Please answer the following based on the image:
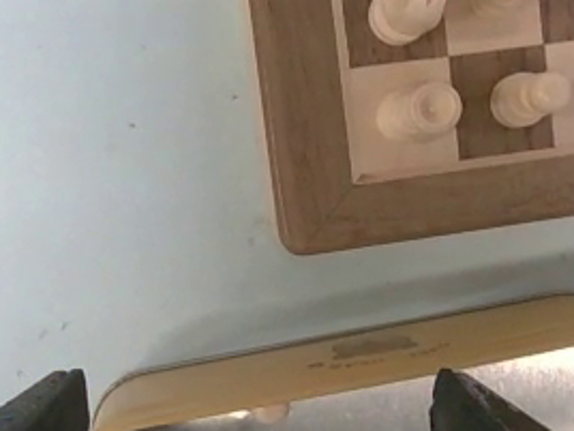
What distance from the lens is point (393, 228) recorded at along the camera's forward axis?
25.0 centimetres

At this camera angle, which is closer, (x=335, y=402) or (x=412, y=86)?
(x=412, y=86)

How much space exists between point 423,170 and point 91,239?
104 millimetres

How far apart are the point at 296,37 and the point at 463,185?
6.5 centimetres

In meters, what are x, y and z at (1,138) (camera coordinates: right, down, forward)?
(-0.087, -0.023, 0.256)

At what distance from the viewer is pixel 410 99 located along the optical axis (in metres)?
0.220

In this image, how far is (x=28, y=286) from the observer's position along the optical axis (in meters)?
0.258

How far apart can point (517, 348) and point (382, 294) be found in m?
0.060

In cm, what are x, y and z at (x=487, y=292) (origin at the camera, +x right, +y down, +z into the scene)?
(6.7, 2.6, 28.1)

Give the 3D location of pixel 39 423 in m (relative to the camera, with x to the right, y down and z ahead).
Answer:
(-0.035, 0.029, 0.116)

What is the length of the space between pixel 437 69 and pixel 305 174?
50 millimetres

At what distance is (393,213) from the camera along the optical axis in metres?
0.250

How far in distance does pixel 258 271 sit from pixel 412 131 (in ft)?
0.222

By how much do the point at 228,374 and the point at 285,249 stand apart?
4.7cm

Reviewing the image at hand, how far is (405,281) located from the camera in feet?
0.907

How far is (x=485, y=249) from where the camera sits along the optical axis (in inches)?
11.04

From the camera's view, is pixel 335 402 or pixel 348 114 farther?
pixel 335 402

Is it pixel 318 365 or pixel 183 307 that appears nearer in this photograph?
pixel 318 365

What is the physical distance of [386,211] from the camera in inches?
9.83

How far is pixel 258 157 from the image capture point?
0.268 m

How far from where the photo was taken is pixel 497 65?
0.253 m

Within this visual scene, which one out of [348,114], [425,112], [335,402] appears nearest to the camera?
[425,112]

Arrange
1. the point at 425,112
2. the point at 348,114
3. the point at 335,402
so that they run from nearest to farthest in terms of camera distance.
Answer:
the point at 425,112, the point at 348,114, the point at 335,402
